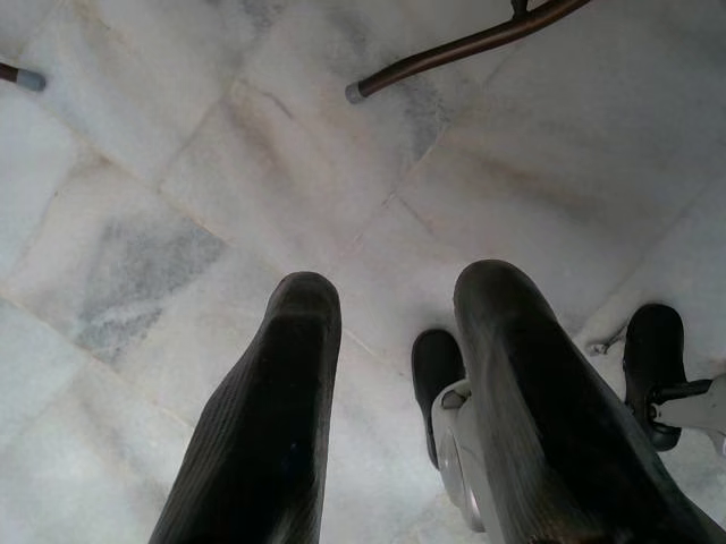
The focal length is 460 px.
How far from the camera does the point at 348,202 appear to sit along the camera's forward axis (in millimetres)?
648

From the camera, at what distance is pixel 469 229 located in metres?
0.642

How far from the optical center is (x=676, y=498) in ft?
0.229

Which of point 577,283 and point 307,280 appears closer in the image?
point 307,280

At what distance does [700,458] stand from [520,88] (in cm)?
58.5

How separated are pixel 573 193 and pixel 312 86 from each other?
394 mm

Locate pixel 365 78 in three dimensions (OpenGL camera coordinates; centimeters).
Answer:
(-0.1, 26.0, -61.1)

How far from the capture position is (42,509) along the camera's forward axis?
0.678 metres

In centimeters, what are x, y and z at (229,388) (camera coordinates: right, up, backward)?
(-2.1, -1.7, -7.0)

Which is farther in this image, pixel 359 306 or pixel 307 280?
pixel 359 306

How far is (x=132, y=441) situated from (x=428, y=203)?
547 mm

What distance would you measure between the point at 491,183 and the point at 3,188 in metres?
0.705

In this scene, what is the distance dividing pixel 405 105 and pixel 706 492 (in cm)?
69.5

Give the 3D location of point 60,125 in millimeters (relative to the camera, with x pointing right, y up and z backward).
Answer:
(-446, 218, -667)

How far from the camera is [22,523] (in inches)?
26.80

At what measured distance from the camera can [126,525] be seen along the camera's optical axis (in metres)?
0.672

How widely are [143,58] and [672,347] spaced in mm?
835

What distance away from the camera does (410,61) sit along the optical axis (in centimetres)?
56.1

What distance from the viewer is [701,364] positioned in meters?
0.632

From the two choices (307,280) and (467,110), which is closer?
(307,280)

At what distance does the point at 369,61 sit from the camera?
25.39 inches
